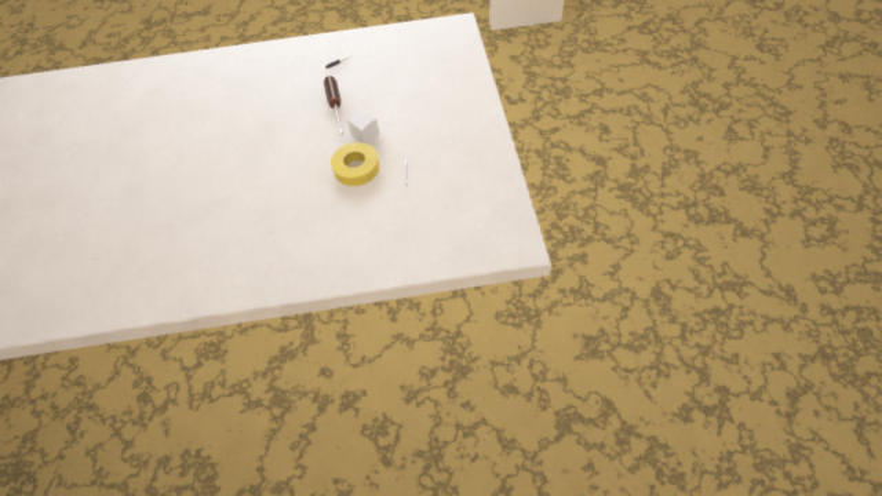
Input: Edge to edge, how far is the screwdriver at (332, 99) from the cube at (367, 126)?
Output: 1.1 centimetres
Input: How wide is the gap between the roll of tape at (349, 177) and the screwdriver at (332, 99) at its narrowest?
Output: 3.3 centimetres
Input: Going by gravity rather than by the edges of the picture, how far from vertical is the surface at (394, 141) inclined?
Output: 90 deg
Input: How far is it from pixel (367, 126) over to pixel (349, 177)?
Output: 9.2 centimetres
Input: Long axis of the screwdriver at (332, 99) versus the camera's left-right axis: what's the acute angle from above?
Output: 75 deg
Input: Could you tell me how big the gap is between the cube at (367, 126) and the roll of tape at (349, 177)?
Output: 1.3 centimetres
